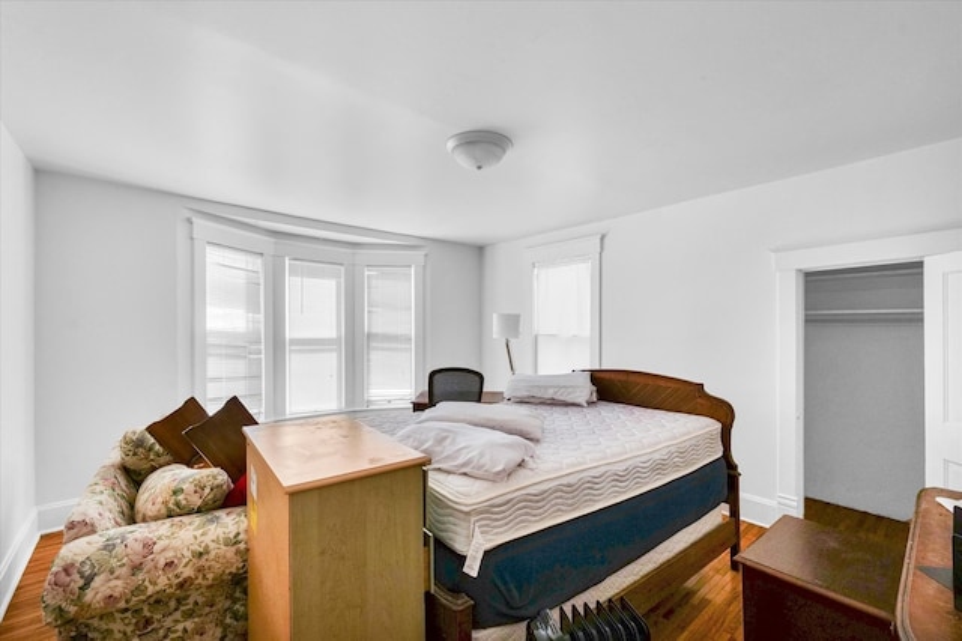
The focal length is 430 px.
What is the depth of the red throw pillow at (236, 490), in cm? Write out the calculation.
Edge pixels: (242, 474), (242, 506)
True size ~ 13.2 cm
Size in pixels = 506 - 474 = 32 px
Distance from the camera = focal length * true size / size in pixels = 430 * 13.2 / 32 = 177.4 cm
